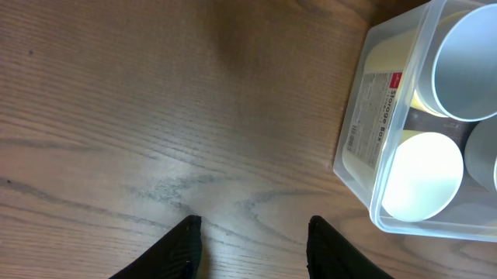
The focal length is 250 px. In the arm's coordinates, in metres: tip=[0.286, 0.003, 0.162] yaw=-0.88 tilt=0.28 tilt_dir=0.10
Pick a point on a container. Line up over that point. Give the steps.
Container: at (464, 221)
Spot straight below the gripper: (222, 137)
Gap right in the image ≈ 0.243 m
Gap up in the image ≈ -0.080 m
Image right, in the arm's axes = (cos(yaw), sin(yaw)) = (cos(-0.88), sin(-0.88)) = (0.637, -0.771)
Image up, in the arm's axes = (-sin(yaw), cos(yaw)) = (0.771, 0.637)
Move = gap right · image right + gap up · image up = 0.243 · (0.637, -0.771) + (-0.080) · (0.771, 0.637) = (0.093, -0.238) m
Target = tip + move = (0.286, 0.003) + (0.093, -0.238) = (0.379, -0.235) m
Distance to move = √(0.093² + (-0.238)²) = 0.256 m
Lined up before the move (within 0.02 m)? 0.256 ≥ 0.02, so no
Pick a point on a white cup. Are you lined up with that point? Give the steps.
White cup: at (425, 178)
Spot straight below the gripper: (222, 137)
Gap right in the image ≈ 0.159 m
Gap up in the image ≈ -0.019 m
Image right, in the arm's axes = (cos(yaw), sin(yaw)) = (cos(-0.88), sin(-0.88)) = (0.637, -0.771)
Image up, in the arm's axes = (-sin(yaw), cos(yaw)) = (0.771, 0.637)
Move = gap right · image right + gap up · image up = 0.159 · (0.637, -0.771) + (-0.019) · (0.771, 0.637) = (0.087, -0.135) m
Target = tip + move = (0.286, 0.003) + (0.087, -0.135) = (0.373, -0.132) m
Distance to move = √(0.087² + (-0.135)²) = 0.161 m
Lined up (within 0.02 m)? 0.161 ≥ 0.02, so no
